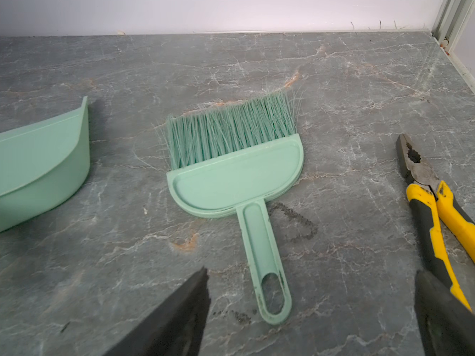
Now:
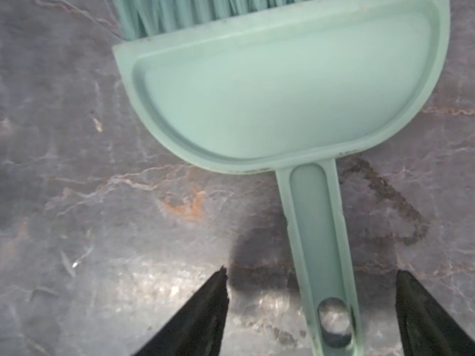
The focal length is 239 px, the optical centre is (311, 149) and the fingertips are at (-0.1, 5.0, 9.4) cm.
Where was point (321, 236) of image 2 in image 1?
[261, 240]
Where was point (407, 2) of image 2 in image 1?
[286, 143]
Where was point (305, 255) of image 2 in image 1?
[253, 250]
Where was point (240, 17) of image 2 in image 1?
[222, 155]
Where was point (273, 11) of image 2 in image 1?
[235, 152]
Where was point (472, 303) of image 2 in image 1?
[352, 265]
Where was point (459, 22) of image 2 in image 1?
[310, 148]
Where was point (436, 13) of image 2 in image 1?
[297, 144]
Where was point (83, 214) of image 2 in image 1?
[122, 260]
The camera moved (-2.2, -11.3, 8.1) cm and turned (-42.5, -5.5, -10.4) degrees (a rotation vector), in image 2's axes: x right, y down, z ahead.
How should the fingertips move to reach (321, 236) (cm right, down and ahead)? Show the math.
In image 1: (261, 240)
Lens distortion: small
Without the rotation = (261, 240) rotated by (42.5, 5.5, 10.4) degrees = (286, 46)
Parallax in y = 46 − 236 = -190 px
Pixels from centre = 46 − 149 = -103 px
Depth = (focal length × move down − pixels from centre × move ahead) / parallax = (239 × (-11.3) − (-103) × 8.1) / (-190) = (-2700.7 − (-834.3)) / (-190) = -1866.4 / (-190) = 9.8 cm
Right of the camera ≈ 0.4 cm
Down from the camera ≈ 3.3 cm
Offset = (right, down, depth) − fingertips = (0.4, 3.3, 9.8) − (-0.1, 5.0, 9.4) = (0.5, -1.7, 0.4) cm
Between the fingers? maybe
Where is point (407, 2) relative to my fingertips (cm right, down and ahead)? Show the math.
In image 1: (286, 143)
Lens distortion: small, but non-square pixels can throw off triangulation
Estimated depth ≈ 8.7 cm
Right of the camera ≈ 3.5 cm
Down from the camera ≈ -5.0 cm
Offset = (right, down, depth) − fingertips = (3.5, -5.0, 8.7) − (-0.1, 5.0, 9.4) = (3.6, -10.0, -0.7) cm
Between the fingers? no
